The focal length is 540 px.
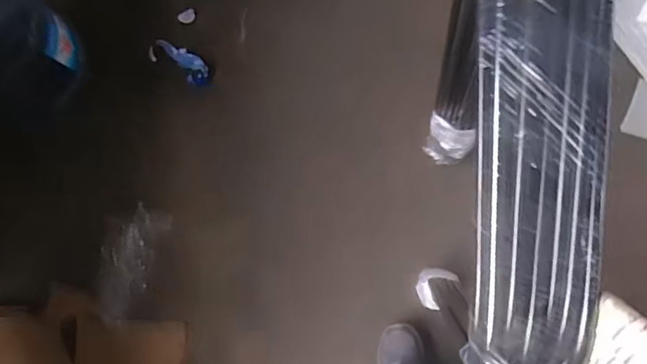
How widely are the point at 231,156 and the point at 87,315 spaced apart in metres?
0.492

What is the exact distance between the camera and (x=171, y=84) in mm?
1311

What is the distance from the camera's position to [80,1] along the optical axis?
1.303 metres

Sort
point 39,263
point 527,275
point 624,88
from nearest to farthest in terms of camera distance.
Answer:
point 527,275
point 624,88
point 39,263

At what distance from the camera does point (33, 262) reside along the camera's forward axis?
1273mm

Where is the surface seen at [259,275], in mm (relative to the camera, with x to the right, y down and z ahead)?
(-152, 221, 1258)

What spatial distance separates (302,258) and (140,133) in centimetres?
48.4

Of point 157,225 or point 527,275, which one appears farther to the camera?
point 157,225

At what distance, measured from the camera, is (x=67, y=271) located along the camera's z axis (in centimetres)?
131.4

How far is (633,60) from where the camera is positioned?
1.169 metres

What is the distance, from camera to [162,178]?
4.100ft

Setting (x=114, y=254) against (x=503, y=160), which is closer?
(x=503, y=160)

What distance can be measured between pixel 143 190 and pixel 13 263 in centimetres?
35.5

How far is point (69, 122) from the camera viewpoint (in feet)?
4.201

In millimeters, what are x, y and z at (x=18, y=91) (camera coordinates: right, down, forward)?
(-660, -194, 1190)

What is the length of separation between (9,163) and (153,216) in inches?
13.49

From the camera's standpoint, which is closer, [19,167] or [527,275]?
[527,275]

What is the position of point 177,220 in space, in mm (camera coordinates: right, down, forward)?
(-337, 91, 1245)

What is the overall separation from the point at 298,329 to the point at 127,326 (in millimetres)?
393

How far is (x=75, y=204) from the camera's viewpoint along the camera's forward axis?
1311 mm

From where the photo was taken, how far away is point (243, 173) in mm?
1284

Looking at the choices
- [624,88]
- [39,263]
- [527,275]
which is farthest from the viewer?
[39,263]
